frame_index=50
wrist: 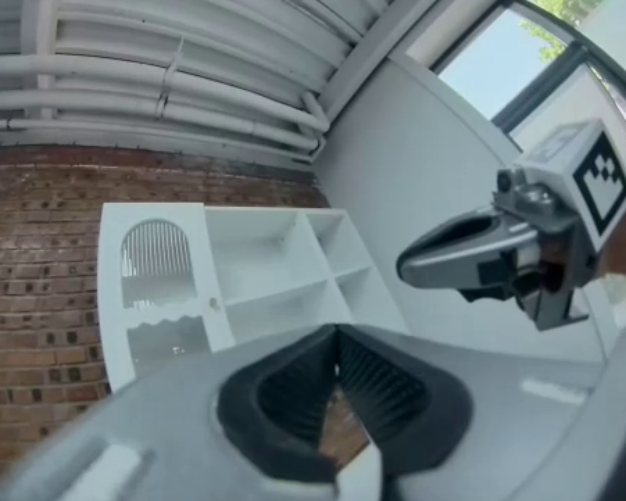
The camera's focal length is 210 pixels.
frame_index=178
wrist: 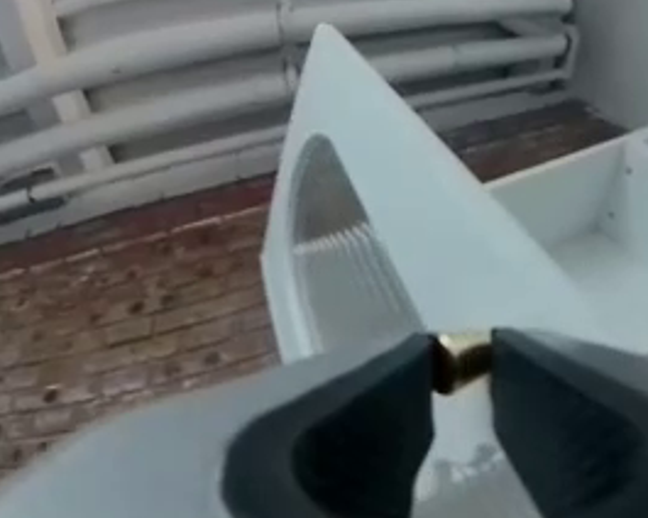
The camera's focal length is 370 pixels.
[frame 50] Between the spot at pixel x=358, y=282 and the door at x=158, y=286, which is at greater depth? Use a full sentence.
Of the spot at pixel x=358, y=282 and the door at x=158, y=286, the one farther from the camera is the spot at pixel x=358, y=282.

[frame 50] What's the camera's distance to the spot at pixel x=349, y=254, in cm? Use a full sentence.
From the lens, the spot at pixel x=349, y=254 is about 105.0cm away.

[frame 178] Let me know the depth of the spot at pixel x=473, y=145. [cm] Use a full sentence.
The spot at pixel x=473, y=145 lies at roughly 106.9cm from the camera.

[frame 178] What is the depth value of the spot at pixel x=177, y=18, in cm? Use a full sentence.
Relative to the camera, the spot at pixel x=177, y=18 sits at a depth of 105.4cm.

